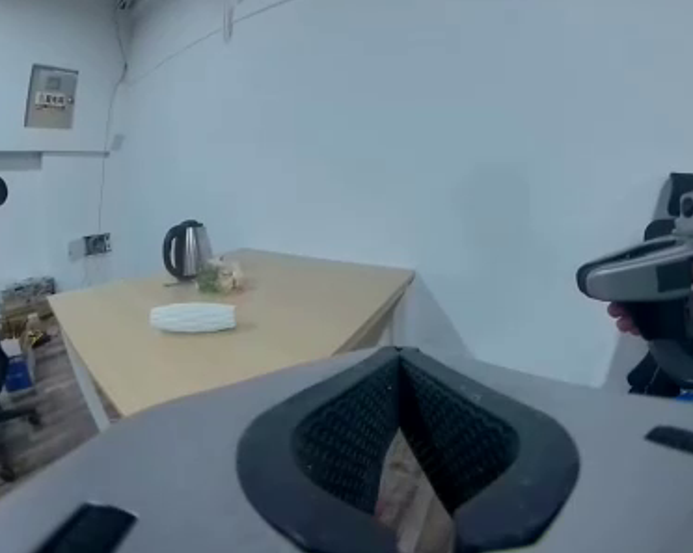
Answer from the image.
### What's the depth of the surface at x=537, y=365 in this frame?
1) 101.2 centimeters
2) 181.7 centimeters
1

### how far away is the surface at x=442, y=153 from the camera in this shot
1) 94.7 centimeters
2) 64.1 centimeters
1

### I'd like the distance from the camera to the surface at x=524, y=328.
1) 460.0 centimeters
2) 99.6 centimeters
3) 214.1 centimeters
2

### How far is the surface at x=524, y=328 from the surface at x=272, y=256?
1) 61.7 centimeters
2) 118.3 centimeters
2

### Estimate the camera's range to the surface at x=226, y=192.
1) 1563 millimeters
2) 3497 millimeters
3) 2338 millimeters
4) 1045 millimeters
1

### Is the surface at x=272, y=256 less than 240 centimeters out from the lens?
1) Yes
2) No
1

